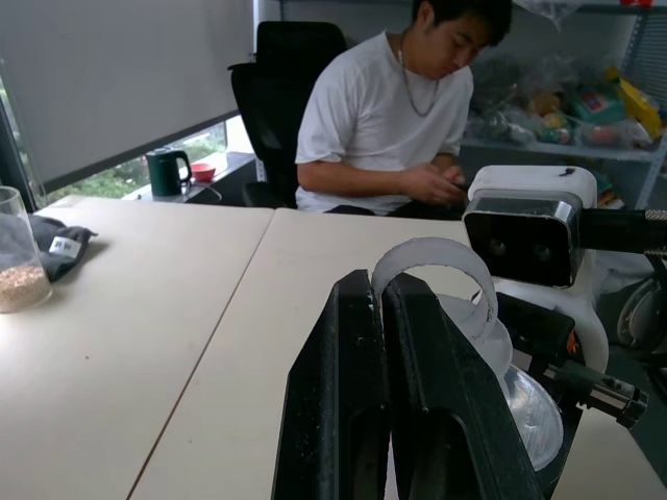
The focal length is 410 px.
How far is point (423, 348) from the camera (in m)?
0.067
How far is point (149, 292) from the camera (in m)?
0.473
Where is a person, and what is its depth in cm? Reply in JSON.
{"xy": [385, 115], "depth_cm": 97.1}
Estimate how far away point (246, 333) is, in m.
0.421
